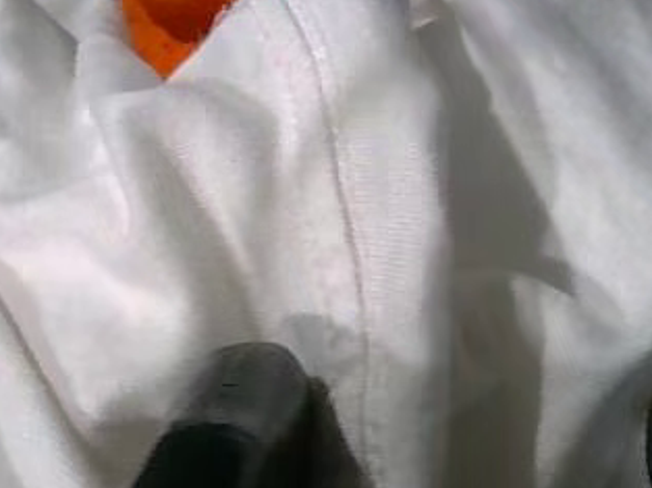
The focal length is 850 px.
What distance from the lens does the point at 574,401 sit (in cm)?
10.1

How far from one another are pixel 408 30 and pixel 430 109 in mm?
15

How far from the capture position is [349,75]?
109 mm

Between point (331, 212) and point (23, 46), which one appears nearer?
point (331, 212)

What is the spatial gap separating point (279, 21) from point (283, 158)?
0.020m

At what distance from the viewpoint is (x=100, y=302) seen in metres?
0.111

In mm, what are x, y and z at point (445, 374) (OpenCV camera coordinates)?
(13, 15, 93)

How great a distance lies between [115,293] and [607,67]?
81mm

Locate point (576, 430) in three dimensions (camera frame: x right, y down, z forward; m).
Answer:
(0.031, 0.023, 0.100)

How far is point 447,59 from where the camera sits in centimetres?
12.9

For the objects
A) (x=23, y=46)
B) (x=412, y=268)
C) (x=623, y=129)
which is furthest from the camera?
(x=23, y=46)

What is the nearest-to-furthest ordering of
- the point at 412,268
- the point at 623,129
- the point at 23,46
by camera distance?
the point at 412,268 < the point at 623,129 < the point at 23,46

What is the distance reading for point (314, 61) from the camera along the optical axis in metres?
0.112

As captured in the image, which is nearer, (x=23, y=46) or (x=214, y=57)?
(x=214, y=57)

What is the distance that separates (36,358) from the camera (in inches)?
4.47

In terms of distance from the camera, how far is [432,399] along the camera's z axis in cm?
9.1

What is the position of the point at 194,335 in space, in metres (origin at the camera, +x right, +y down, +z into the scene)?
(-0.016, 0.011, 0.103)

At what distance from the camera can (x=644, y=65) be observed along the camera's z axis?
13.3cm

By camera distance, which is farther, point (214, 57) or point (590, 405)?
point (214, 57)

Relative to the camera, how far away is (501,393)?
0.102m

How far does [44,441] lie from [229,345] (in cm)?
2.7

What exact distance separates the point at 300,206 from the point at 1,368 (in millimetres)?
44
